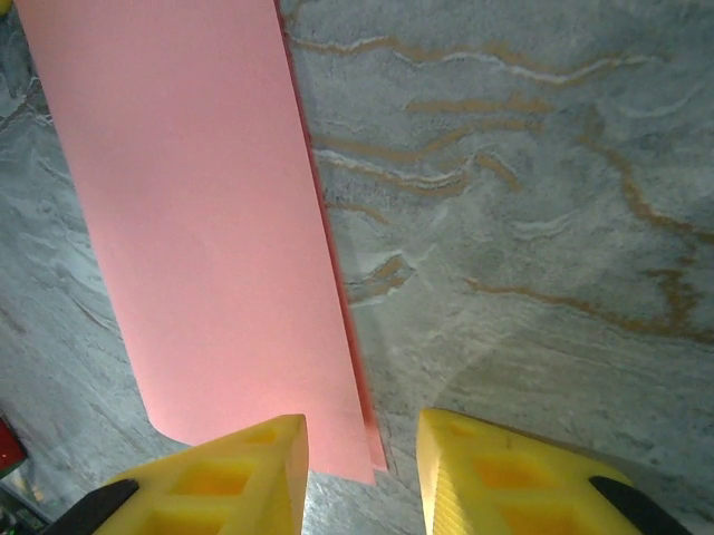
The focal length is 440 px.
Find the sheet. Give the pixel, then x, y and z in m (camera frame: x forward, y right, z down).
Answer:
(201, 223), at (0.114, -0.041, -0.012)

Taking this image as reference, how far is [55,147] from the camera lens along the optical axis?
145 mm

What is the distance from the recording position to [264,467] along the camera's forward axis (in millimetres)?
68

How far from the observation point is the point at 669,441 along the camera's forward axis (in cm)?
6.7

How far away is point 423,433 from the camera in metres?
0.085

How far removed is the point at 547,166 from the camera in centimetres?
6.5

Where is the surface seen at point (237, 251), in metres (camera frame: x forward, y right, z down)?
(0.110, -0.031, -0.004)

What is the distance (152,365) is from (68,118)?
8.6cm

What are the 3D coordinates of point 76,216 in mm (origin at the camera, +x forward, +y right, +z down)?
(152, -100, -18)

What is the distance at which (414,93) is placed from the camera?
0.072 meters

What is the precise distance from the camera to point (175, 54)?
0.327 ft

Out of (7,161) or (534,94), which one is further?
(7,161)

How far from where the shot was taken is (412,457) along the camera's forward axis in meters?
0.099

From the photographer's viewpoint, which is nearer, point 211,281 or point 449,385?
point 449,385

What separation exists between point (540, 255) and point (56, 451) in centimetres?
31.4

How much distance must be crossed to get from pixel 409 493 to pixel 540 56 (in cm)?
9.5

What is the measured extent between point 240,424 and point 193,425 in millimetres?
29

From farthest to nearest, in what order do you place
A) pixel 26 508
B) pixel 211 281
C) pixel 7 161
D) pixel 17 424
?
pixel 26 508, pixel 17 424, pixel 7 161, pixel 211 281
